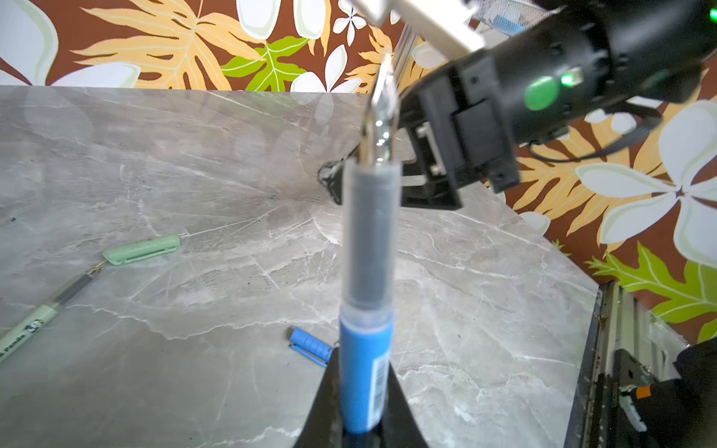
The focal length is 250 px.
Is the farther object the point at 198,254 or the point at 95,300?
the point at 198,254

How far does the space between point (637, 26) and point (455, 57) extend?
0.259ft

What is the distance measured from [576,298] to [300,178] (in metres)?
0.534

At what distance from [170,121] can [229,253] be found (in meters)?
0.246

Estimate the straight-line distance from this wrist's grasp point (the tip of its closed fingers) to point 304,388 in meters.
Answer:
0.166

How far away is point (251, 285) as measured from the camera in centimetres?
26.8

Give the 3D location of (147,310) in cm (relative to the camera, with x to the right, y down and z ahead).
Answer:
(-18.5, 7.4, 22.1)

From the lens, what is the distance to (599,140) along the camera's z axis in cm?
49.9

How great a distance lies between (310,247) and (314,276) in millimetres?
38

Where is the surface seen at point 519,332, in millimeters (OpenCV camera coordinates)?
(232, 149, 359)

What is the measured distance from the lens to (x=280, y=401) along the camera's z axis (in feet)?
0.702

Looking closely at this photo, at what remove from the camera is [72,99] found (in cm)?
34.2

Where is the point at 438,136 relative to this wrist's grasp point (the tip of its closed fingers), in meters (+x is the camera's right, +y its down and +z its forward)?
(0.041, -0.090, 0.030)

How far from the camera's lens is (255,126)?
1.473 feet

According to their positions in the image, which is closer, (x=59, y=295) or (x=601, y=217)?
(x=59, y=295)

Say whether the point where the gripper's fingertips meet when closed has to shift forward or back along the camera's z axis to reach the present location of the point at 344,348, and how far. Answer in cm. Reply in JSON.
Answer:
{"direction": "back", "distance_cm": 3.9}

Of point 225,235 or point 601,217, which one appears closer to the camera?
point 225,235

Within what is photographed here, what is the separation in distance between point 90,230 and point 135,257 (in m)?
0.056

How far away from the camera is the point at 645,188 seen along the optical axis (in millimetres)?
471

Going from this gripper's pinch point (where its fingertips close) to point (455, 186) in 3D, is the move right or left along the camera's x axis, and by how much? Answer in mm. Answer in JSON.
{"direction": "right", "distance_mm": 53}

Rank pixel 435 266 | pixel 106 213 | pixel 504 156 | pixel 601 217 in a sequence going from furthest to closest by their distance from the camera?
pixel 601 217 > pixel 435 266 > pixel 106 213 > pixel 504 156

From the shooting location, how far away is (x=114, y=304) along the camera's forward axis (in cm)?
21.6

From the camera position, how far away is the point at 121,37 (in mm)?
360

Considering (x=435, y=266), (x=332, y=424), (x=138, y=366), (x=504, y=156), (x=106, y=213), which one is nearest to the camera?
(x=332, y=424)

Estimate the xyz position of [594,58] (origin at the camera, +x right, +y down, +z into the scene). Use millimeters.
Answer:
(115, -74, 122)

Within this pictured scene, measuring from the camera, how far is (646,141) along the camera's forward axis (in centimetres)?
45.6

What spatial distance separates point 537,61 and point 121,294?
343 millimetres
